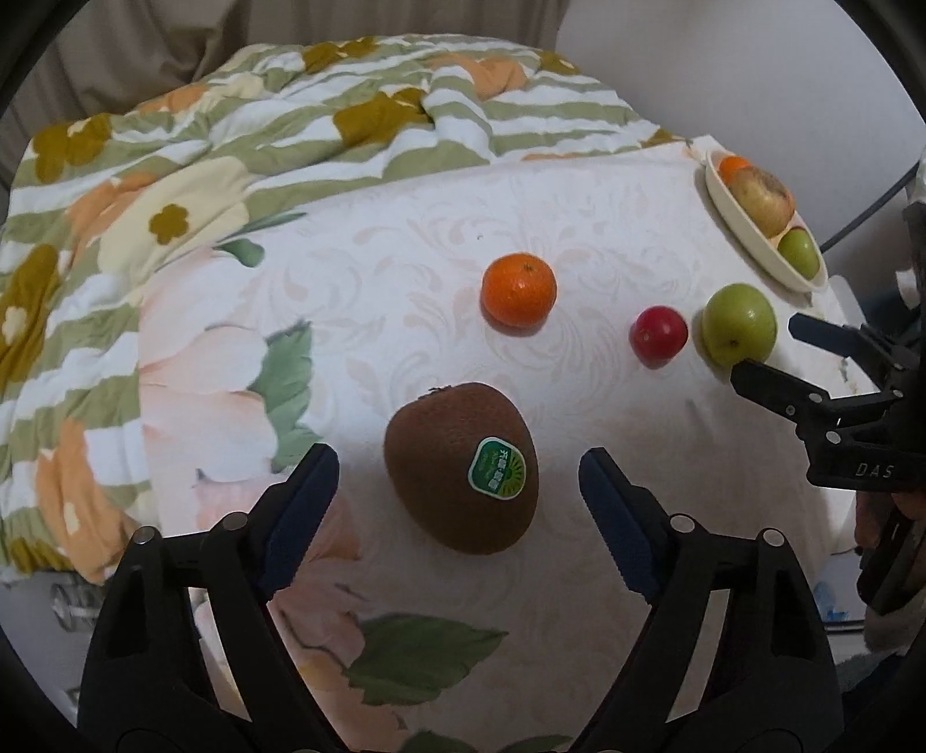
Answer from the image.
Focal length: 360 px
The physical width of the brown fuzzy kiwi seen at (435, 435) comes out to 5 cm.
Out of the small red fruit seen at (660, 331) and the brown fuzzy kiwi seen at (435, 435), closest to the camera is the brown fuzzy kiwi.
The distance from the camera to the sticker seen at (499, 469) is 11 cm.
